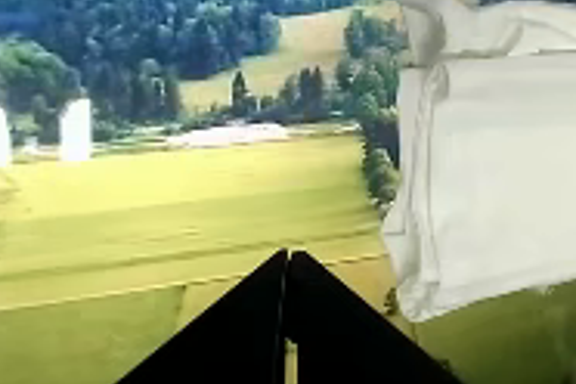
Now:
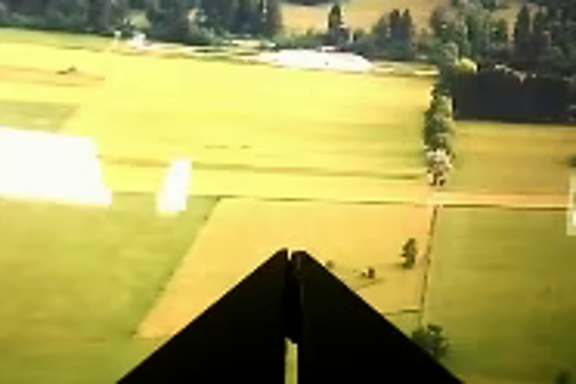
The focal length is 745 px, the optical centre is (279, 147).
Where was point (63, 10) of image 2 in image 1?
out of view
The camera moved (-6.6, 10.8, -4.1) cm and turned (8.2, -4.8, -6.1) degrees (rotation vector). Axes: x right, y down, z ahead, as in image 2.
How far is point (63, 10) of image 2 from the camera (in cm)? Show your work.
Same point in image 1: out of view, so can't triangulate
Depth ≈ 40.8 cm
